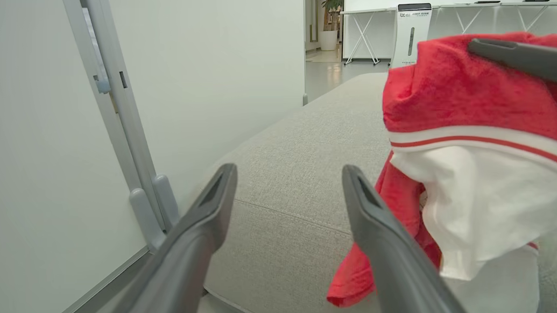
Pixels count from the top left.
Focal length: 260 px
Prompt: Tell me the distance between the camera and the surface at 325,56.
Response: 466.9 cm

Prompt: How much distance separates the camera from the surface at 418,132?
Response: 19.5 cm

Prompt: how far apart the surface at 378,23 and the surface at 325,56
Response: 116.7 cm

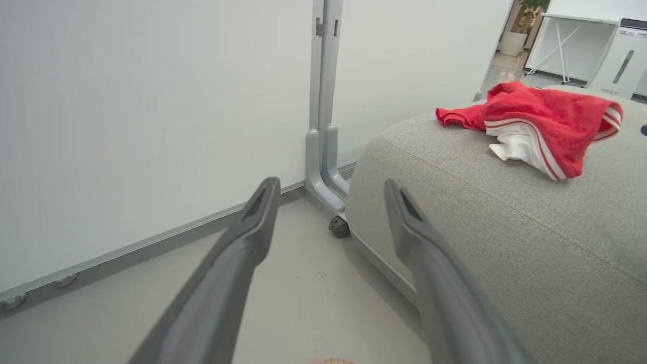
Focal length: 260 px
Prompt: Tell me the distance between the camera and the surface at 592,17.
Response: 258.7 cm

Prompt: How much distance separates the camera from the surface at 418,179?
Response: 41.1 cm

Prompt: how far apart the surface at 494,263 and the surface at 146,191
Response: 59.9 cm

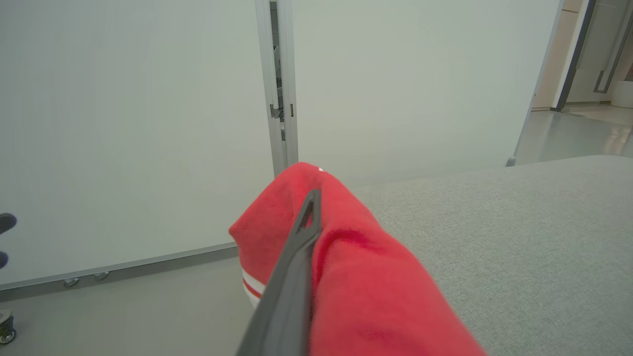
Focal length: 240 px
Prompt: Tell me the distance between the camera and the surface at 141,186.
Response: 63.7 cm

Prompt: How much distance separates the camera from the surface at 532,16?
Response: 78.4 cm

Prompt: how far apart the surface at 270,201 and the surface at 524,28
Response: 113.0 cm

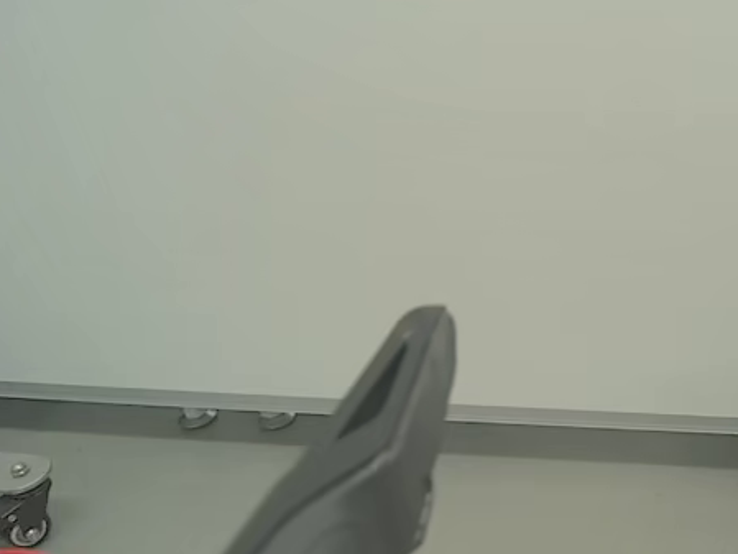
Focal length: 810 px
Prompt: Tell me the distance between the camera and the surface at 579,184.
Response: 63.9 cm

Prompt: How much distance separates the camera from the surface at 153,489?
Response: 88.3 cm

Prompt: how far apart the surface at 130,490 and the surface at 669,521
Response: 53.2 cm

